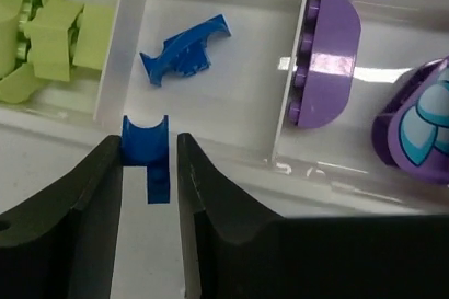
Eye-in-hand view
If you pull the small blue lego at pixel (146, 150) toward the centre of the photo, on which side of it are you, left or right?
(A) left (B) right
Answer: B
If the small blue lego at pixel (146, 150) were shoved to the left across the picture, would it head toward the middle or the edge?
(A) the edge (B) the middle
Answer: A
